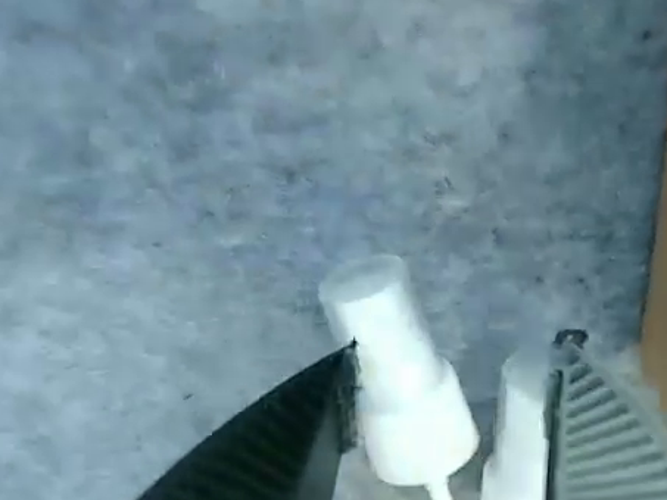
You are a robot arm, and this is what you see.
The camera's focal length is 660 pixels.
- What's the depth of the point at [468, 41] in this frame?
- approx. 11cm
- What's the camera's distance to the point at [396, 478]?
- approx. 12cm
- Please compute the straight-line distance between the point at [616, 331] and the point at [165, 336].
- approx. 9cm
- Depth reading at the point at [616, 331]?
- approx. 13cm
